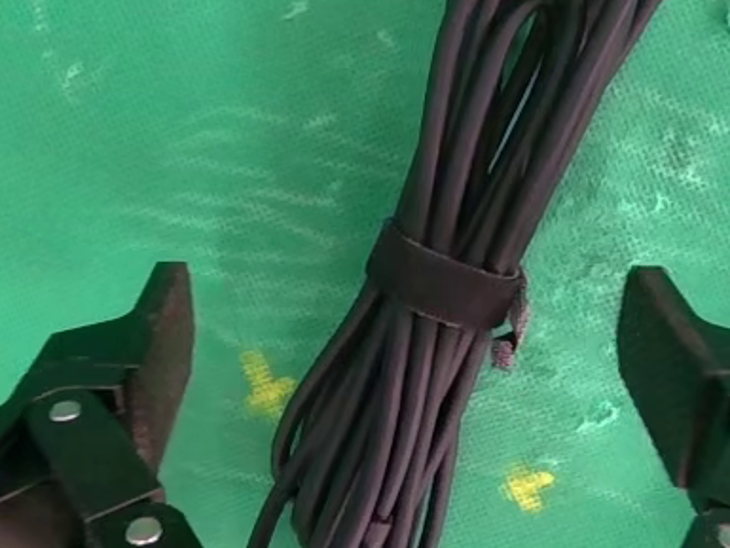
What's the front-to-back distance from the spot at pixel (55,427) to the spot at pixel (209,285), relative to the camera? 7.1cm.
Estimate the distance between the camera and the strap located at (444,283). 14.7cm.
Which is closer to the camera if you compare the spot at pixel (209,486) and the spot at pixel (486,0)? The spot at pixel (486,0).
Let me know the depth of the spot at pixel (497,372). 18.2cm.
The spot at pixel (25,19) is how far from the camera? 16.5cm.
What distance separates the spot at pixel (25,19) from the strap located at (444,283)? 10.0cm.
